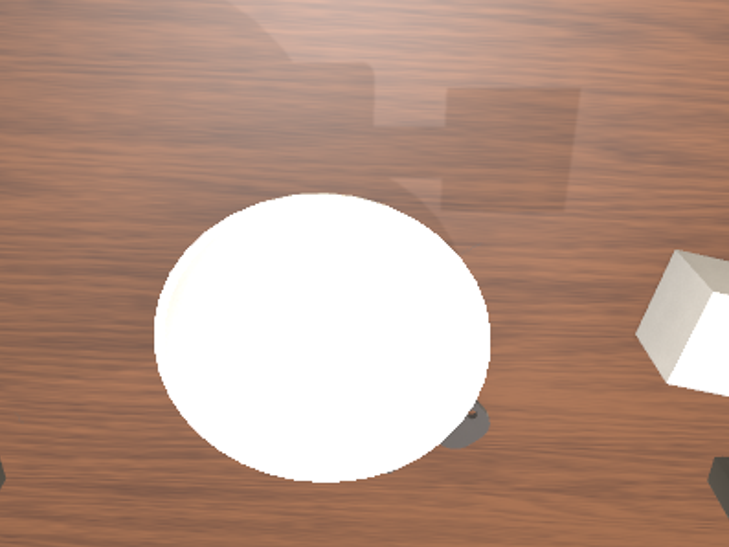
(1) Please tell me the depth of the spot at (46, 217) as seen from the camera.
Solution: 26.0 centimeters
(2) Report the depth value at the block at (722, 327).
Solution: 24.0 centimeters
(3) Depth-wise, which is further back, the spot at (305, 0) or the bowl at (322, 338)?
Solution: the bowl at (322, 338)
